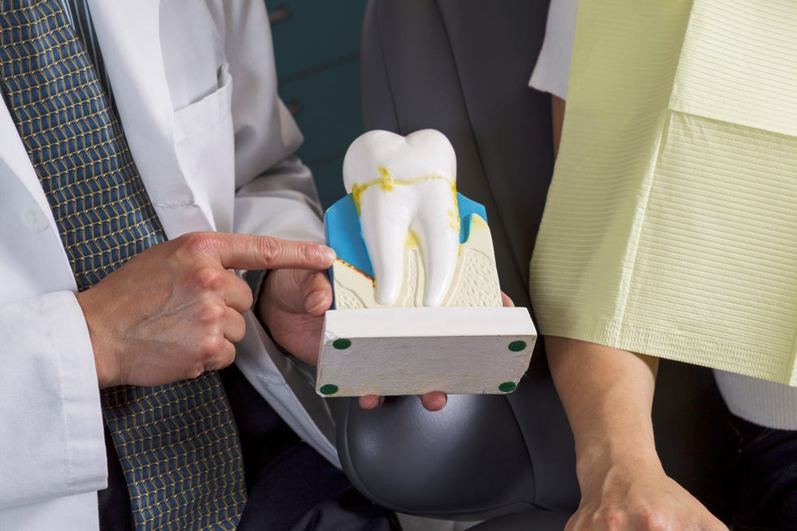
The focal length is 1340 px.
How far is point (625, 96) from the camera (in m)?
0.955
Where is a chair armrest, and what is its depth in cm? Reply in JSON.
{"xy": [437, 457], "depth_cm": 94.2}
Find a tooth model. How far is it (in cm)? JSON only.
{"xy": [414, 280], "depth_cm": 88.7}
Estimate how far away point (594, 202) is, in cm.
95.9
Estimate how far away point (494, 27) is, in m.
1.076
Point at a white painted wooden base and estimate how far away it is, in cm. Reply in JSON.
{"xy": [424, 350], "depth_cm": 85.2}
